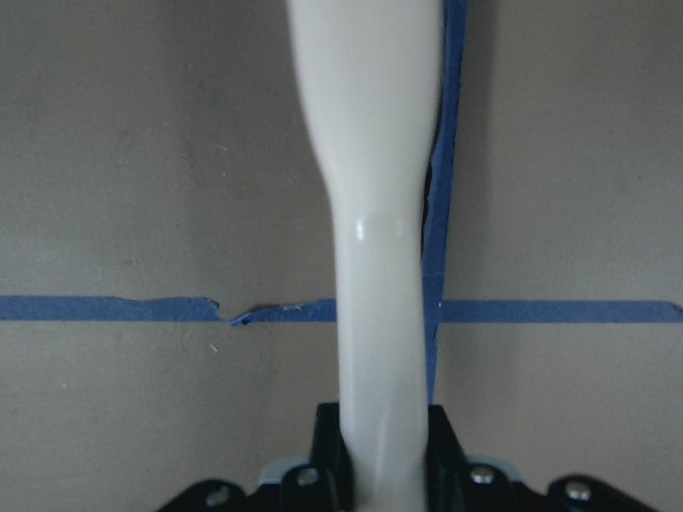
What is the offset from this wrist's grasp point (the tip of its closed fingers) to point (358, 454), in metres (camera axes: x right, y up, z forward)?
(-0.008, 0.007, -0.031)

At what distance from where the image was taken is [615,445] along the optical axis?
0.22 meters

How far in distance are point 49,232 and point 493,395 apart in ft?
0.62

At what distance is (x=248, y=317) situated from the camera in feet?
0.64

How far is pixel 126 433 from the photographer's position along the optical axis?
8.01 inches

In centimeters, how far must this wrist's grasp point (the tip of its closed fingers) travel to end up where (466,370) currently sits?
6.3

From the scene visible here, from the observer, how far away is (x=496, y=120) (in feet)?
0.60

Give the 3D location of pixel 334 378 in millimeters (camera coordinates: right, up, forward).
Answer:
(-5, -52, 204)

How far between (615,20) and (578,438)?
0.17 meters

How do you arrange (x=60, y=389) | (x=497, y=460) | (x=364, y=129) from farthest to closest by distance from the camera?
1. (x=497, y=460)
2. (x=60, y=389)
3. (x=364, y=129)

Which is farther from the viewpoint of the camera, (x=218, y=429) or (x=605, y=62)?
(x=218, y=429)

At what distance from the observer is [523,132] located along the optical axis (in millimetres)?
184

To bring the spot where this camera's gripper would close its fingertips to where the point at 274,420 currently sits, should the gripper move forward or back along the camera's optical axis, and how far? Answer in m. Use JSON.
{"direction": "forward", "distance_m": 0.047}

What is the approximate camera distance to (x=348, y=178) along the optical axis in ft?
0.42

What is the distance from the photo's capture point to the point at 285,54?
17.1 centimetres

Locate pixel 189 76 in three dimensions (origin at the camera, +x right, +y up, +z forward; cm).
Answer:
(-5.5, 6.1, 17.1)

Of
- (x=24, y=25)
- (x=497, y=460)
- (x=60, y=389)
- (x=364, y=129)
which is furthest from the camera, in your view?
(x=497, y=460)

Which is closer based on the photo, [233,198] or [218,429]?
[233,198]

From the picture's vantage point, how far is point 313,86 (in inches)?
5.09

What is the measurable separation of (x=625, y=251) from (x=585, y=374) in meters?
0.06

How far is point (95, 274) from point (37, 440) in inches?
3.04

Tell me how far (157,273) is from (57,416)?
0.246 ft

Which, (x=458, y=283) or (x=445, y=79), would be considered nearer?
(x=445, y=79)

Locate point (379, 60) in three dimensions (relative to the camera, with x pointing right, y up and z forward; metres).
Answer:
(0.008, 0.049, 0.125)

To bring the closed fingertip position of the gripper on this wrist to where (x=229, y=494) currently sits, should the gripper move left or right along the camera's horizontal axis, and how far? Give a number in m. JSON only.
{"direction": "left", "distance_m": 0.036}

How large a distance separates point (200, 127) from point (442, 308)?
0.12 meters

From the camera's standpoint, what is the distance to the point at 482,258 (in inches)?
7.69
